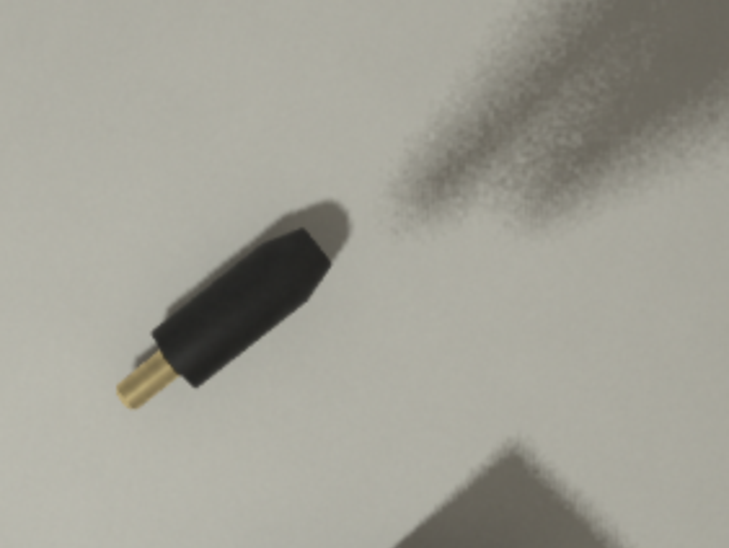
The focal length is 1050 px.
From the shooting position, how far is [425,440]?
188 mm

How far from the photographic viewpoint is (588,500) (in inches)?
7.61

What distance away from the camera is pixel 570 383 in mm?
191

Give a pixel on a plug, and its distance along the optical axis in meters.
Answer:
(228,316), 0.168 meters

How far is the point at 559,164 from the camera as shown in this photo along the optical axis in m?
0.19

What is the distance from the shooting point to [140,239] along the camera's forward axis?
0.580 ft
